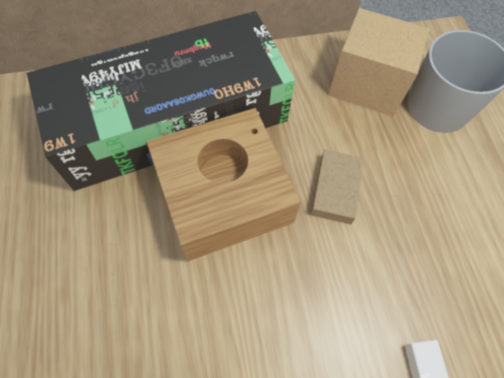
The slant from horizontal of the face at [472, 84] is 85 degrees.
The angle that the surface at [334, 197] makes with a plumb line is 90 degrees.
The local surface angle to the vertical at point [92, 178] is 0 degrees.
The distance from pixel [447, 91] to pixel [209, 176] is 261 mm.
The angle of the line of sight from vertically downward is 26 degrees.
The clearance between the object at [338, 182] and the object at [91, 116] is 60 mm.
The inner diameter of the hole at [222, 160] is 50 mm.
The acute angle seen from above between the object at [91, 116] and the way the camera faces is 65 degrees.
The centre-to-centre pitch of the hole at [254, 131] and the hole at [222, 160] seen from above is 46 mm.
